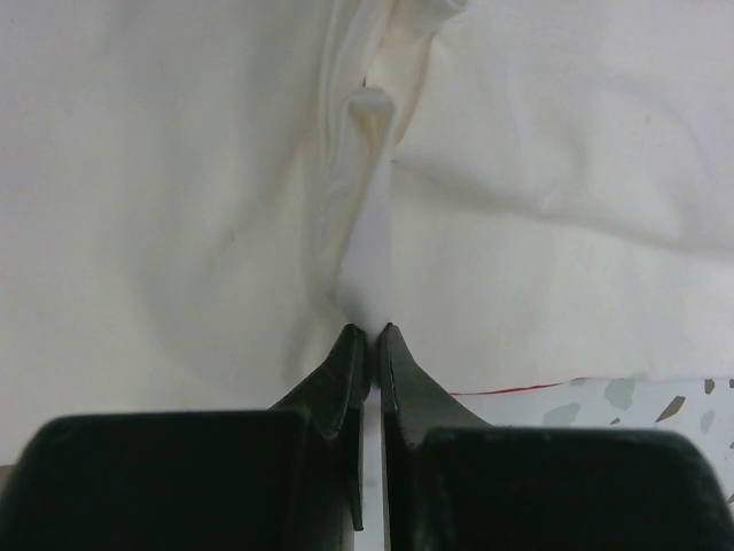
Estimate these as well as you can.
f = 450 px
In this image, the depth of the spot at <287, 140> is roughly 157mm.
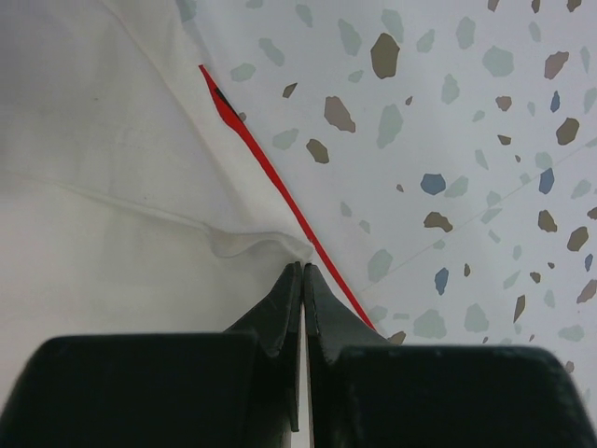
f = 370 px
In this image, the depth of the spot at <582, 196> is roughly 234mm.
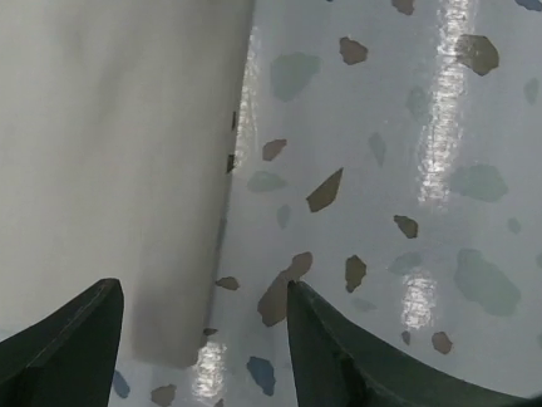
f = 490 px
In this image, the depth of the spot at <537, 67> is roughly 174mm.
